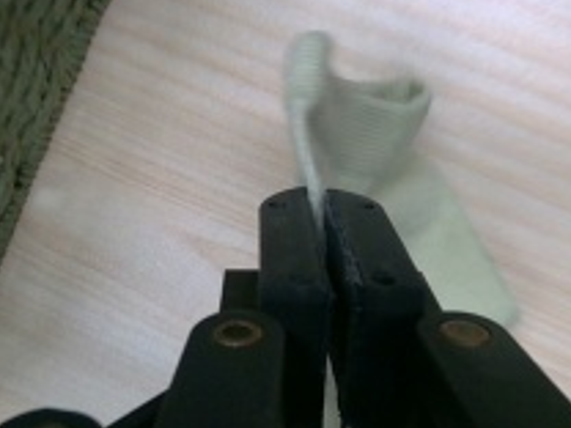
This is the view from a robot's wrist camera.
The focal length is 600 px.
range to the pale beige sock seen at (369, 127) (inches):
6.5
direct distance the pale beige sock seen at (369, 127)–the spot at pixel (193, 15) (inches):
2.4
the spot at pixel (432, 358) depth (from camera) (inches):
2.8
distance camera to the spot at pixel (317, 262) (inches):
3.5
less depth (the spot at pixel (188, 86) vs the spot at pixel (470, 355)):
spot at pixel (470, 355)
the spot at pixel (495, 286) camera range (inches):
7.0
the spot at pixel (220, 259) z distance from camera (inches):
7.1
